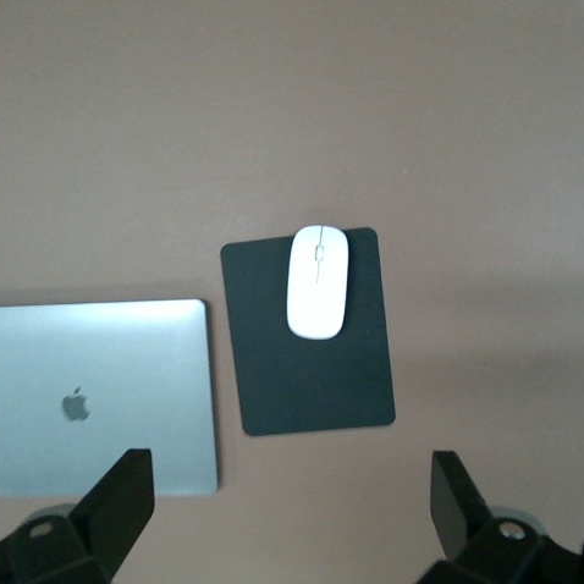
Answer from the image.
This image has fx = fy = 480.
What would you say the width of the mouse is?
Approx. 2.2 inches
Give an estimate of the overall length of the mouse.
Approx. 4.6 inches
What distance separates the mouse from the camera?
Approx. 18.2 inches
